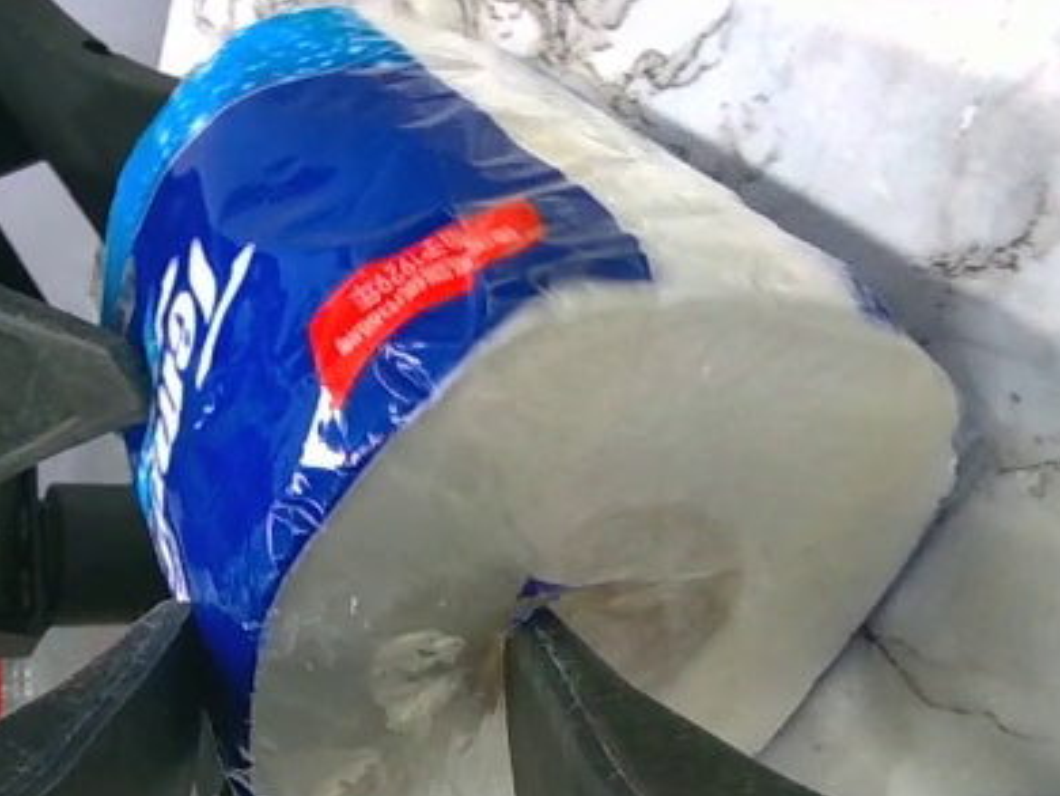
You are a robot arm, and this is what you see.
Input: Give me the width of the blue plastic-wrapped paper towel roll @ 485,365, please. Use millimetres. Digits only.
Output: 135
